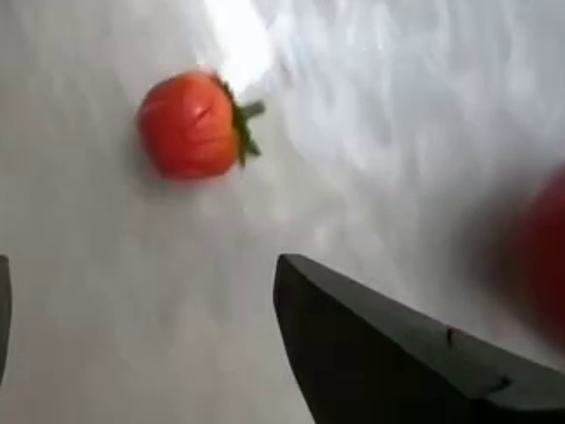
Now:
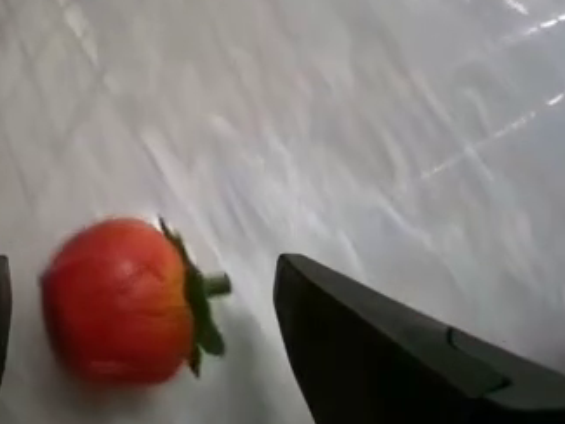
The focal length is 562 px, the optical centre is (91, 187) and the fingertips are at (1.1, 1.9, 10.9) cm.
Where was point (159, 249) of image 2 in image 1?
[215, 96]
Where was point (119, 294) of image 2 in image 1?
[187, 130]
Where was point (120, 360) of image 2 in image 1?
[187, 168]
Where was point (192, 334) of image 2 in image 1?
[237, 148]
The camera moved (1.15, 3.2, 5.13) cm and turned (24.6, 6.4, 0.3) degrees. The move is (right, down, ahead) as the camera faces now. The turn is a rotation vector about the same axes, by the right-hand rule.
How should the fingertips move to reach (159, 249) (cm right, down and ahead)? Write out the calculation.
Match in image 1: (215, 96)
Lens distortion: small
Without the rotation = (215, 96) rotated by (-24.6, -6.4, -0.3) degrees = (152, 341)
Parallax in y = 341 - 249 = 92 px
Pixels from centre = 341 - 187 = 154 px
Depth = (focal length · move down - pixels from centre · move ahead) / parallax = (562 · 3.2 - 154 · 5.13) / 92 = (1798.4 - 790.02) / 92 = 1008.38 / 92 = 11.0 cm
Right of the camera = (x - centre x) · depth / focal length = (159 - 91) · 11.0 / 562 = 1.3 cm
Down from the camera = (y - centre y) · depth / focal length = (249 - 187) · 11.0 / 562 = 1.2 cm
From the fingertips = (right, down, depth) - fingertips = (1.3, 1.2, 11.0) - (1.1, 1.9, 10.9) = (0.2, -0.7, 0.1) cm
Between the fingers? yes
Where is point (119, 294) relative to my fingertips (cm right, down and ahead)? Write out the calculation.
Match in image 1: (187, 130)
Lens distortion: small
Without the rotation = (187, 130) rotated by (-24.6, -6.4, -0.3) degrees = (126, 377)
Parallax in y = 377 - 294 = 83 px
Pixels from centre = 377 - 187 = 190 px
Depth = (focal length · move down - pixels from centre · move ahead) / parallax = (562 · 3.2 - 190 · 5.13) / 83 = (1798.4 - 974.7) / 83 = 823.7 / 83 = 9.9 cm
Right of the camera = (x - centre x) · depth / focal length = (119 - 91) · 9.9 / 562 = 0.5 cm
Down from the camera = (y - centre y) · depth / focal length = (294 - 187) · 9.9 / 562 = 1.9 cm
From the fingertips = (right, down, depth) - fingertips = (0.5, 1.9, 9.9) - (1.1, 1.9, 10.9) = (-0.6, 0.0, -1.0) cm
Between the fingers? yes
